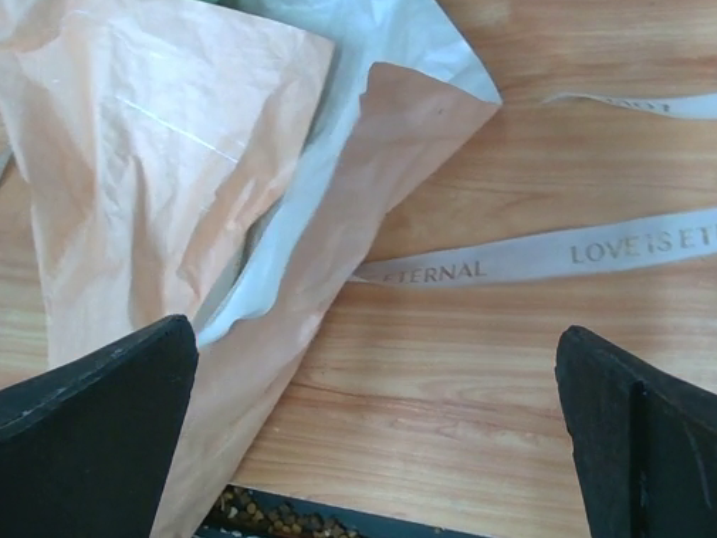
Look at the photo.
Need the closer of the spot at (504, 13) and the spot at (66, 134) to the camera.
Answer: The spot at (504, 13).
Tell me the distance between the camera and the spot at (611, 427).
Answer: Approximately 10.5 centimetres.
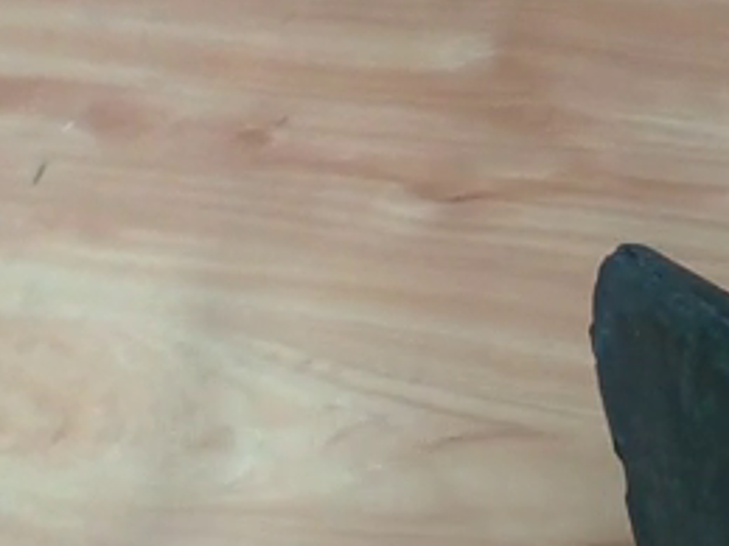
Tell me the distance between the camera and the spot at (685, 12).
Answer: Approximately 34.2 centimetres.
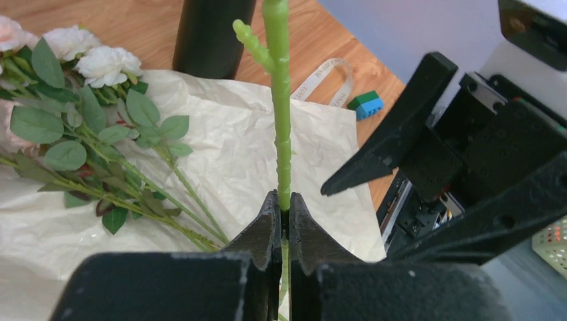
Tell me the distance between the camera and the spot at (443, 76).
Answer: Approximately 17.5 centimetres.
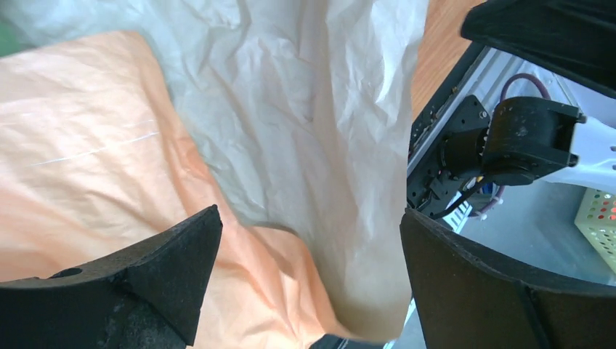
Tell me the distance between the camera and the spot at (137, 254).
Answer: Approximately 8.9 centimetres.
